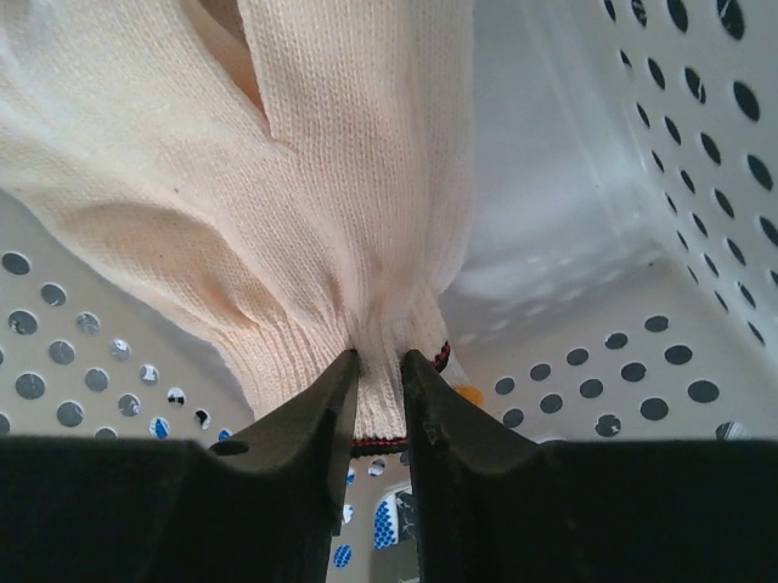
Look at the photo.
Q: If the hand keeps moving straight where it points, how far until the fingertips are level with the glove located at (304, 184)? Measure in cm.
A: 1.9 centimetres
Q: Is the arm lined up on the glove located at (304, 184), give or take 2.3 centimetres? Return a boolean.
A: false
